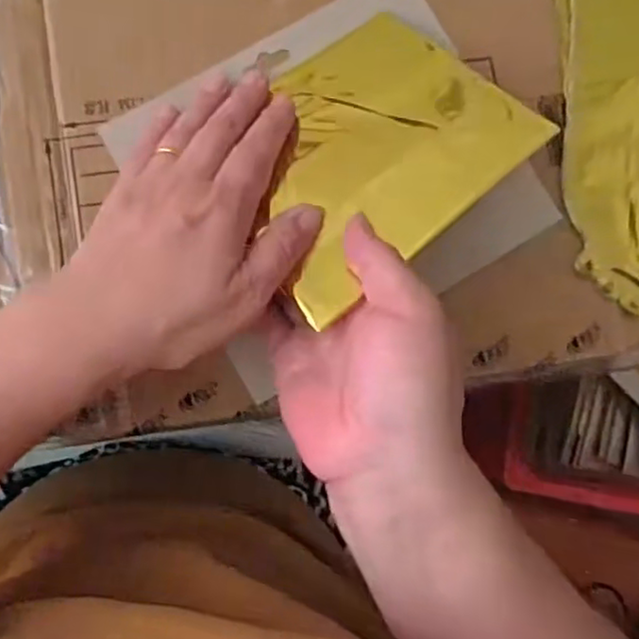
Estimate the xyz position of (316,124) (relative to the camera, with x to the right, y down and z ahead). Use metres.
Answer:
(-0.002, -0.096, 0.315)

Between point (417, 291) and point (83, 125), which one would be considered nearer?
point (417, 291)

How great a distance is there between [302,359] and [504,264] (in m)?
0.13

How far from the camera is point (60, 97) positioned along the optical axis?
1.028 feet

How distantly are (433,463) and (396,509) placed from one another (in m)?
0.02

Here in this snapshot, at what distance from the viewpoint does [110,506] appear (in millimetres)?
391

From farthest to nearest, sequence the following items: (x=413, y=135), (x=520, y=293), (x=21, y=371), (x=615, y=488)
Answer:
(x=615, y=488) → (x=520, y=293) → (x=413, y=135) → (x=21, y=371)

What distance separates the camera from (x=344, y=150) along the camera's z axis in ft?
1.02

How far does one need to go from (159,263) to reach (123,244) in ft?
0.06

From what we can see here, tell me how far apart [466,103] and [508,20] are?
3.99 inches

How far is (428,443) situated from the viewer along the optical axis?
24.9 centimetres

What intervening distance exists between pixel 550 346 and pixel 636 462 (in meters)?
0.44

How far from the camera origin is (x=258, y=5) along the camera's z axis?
1.115 ft

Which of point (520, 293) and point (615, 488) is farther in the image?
point (615, 488)

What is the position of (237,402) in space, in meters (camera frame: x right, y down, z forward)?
(-0.043, 0.041, 0.330)

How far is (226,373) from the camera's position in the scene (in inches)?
12.98

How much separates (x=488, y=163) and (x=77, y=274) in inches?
7.29

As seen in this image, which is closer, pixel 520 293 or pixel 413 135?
pixel 413 135

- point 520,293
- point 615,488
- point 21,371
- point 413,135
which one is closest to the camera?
point 21,371

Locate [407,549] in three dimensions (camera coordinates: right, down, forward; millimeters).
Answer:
(31, 84, 255)

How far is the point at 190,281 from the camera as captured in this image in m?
0.26

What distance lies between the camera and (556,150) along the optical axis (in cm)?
37.3

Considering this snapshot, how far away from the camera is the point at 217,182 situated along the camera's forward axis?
27.4cm
